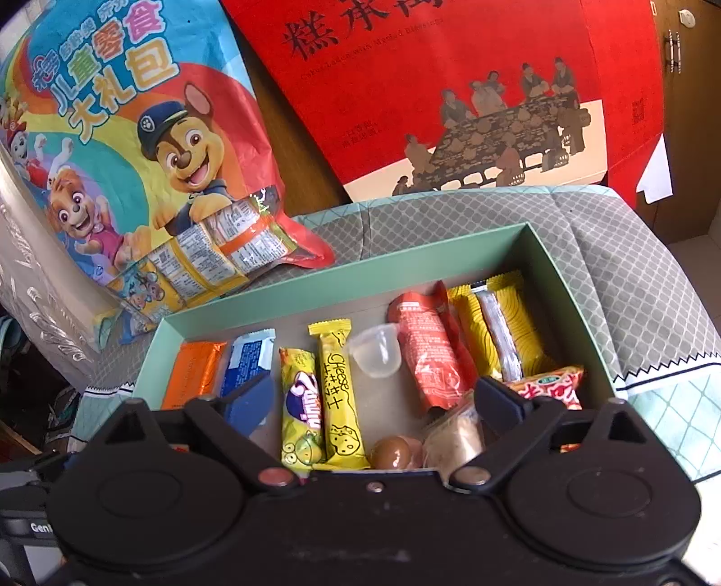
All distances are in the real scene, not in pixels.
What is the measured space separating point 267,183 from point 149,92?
7.00 inches

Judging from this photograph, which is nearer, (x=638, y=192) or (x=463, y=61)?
(x=463, y=61)

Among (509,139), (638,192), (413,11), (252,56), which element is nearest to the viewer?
(413,11)

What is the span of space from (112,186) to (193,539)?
42.9cm

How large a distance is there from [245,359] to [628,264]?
0.36 m

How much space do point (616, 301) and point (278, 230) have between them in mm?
349

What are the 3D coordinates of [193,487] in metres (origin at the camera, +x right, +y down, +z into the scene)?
(-0.033, 0.034, 0.047)

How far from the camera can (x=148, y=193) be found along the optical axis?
1.037 feet

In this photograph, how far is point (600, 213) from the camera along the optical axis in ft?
0.97

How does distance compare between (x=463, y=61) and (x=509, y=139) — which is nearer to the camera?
(x=463, y=61)

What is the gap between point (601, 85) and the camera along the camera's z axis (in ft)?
0.89

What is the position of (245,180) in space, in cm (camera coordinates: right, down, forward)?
(-13.4, -12.3, 31.9)

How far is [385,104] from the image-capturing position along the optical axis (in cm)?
31.0

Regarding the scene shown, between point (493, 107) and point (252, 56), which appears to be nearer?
point (252, 56)

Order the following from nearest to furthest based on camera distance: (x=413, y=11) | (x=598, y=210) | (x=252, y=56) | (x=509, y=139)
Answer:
(x=413, y=11) → (x=252, y=56) → (x=598, y=210) → (x=509, y=139)

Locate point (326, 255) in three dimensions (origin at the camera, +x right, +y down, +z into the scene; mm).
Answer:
(-56, -49, 390)

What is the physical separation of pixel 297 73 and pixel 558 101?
0.955 feet

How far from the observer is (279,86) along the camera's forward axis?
285 millimetres

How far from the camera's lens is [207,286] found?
375 mm

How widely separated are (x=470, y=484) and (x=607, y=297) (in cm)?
25.3

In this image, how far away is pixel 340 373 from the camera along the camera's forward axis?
24.4cm

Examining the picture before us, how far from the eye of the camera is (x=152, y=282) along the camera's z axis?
361mm

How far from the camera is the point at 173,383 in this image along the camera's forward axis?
0.952ft
